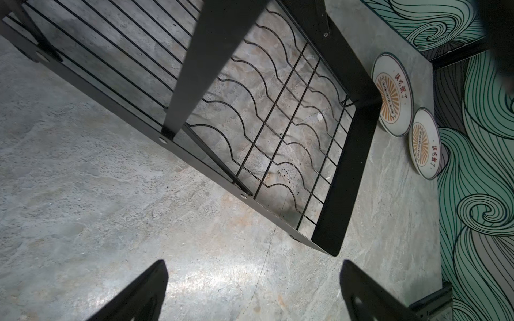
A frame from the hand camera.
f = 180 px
Are you pointing at the dish rack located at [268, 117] closely enough that the miss is under 20 mm? True or false?
false

What's the approach distance from the fingertips to the dish rack, in mm? A rough figure will do.
213 mm

